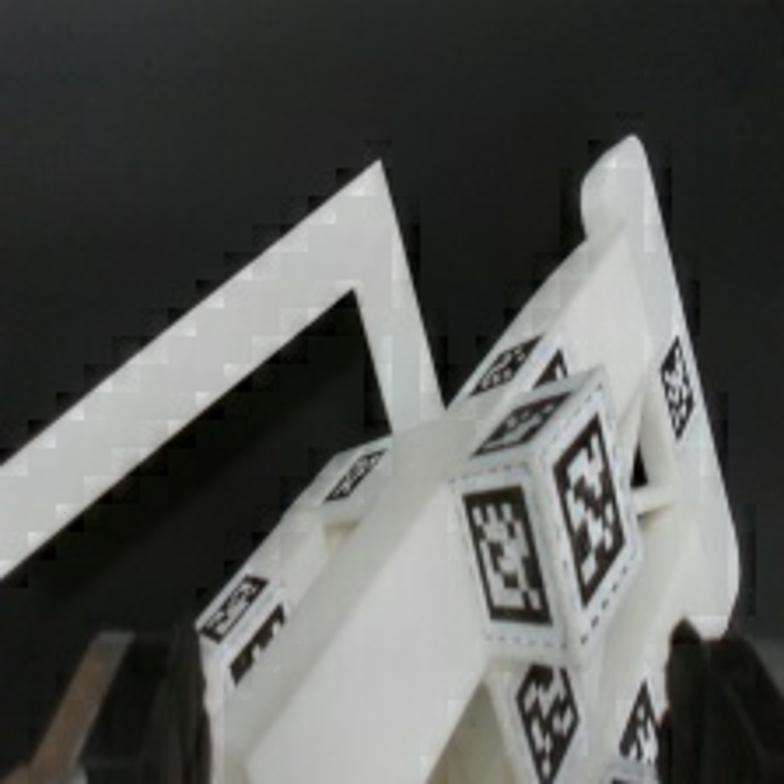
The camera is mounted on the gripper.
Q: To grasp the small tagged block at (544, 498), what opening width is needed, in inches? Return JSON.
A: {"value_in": 1.6}
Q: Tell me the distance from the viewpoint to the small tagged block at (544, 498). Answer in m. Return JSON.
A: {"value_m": 0.126}
